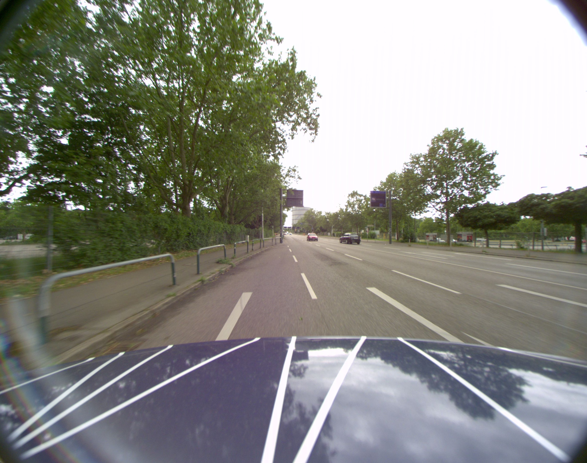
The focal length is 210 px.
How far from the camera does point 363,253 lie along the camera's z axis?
553 inches

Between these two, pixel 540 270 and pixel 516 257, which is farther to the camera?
pixel 516 257

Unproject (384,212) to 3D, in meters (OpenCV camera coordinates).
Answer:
(14.60, -3.39, 33.38)

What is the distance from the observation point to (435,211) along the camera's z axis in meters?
27.5

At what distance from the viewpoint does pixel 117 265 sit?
8.26 meters

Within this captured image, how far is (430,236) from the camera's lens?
28.9 meters

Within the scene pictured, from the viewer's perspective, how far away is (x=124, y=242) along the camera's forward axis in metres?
8.90

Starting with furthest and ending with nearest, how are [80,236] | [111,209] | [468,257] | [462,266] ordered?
1. [468,257]
2. [462,266]
3. [111,209]
4. [80,236]

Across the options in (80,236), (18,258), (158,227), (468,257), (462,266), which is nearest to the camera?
(18,258)

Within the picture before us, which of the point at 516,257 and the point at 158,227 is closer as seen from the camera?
the point at 158,227

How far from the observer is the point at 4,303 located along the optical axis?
4.31 meters

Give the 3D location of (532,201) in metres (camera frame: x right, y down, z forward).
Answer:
(17.71, -2.41, 15.39)

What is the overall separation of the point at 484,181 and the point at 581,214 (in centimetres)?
897

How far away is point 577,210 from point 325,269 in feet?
55.8

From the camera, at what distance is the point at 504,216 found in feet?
61.8

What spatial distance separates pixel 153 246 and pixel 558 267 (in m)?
19.6

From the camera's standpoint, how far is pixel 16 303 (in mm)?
4474

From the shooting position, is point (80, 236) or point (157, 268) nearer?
point (80, 236)

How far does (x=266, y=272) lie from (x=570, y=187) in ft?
75.0

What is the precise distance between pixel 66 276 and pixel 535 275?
15.8 meters

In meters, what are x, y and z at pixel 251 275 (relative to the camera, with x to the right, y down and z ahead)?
(-1.68, 1.66, 8.09)

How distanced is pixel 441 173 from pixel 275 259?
20930mm

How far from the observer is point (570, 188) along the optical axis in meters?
15.1
